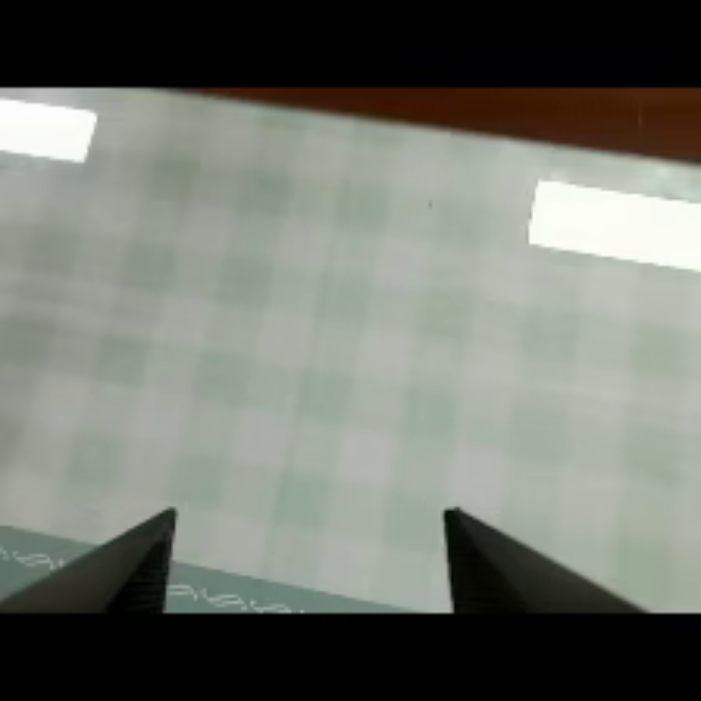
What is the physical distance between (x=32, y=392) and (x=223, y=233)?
0.193 meters

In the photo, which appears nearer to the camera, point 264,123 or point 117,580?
point 117,580

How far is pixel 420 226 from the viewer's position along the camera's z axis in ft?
1.856

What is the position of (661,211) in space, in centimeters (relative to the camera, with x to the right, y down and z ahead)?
(27.7, -13.8, 55.9)

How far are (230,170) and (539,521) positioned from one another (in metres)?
0.363

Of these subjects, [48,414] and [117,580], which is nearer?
[117,580]

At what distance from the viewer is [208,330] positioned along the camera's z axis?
1.817 ft

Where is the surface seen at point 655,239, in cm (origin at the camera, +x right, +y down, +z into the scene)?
(27.0, -11.6, 55.4)

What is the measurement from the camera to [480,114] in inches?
23.56

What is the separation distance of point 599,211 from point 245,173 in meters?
0.282

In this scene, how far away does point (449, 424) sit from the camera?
0.526 metres

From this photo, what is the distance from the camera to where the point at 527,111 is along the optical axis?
1.960 feet

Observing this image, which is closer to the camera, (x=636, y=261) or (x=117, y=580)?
(x=117, y=580)

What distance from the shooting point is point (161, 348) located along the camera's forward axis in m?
0.552

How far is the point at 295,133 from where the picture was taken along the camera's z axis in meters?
0.594

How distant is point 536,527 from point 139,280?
1.154 ft

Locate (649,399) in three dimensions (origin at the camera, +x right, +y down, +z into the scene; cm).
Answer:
(25.1, 0.7, 52.3)

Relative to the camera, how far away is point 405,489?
1.689ft

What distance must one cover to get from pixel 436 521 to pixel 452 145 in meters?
0.305

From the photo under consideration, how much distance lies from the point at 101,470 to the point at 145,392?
0.217ft

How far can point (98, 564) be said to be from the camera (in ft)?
0.505
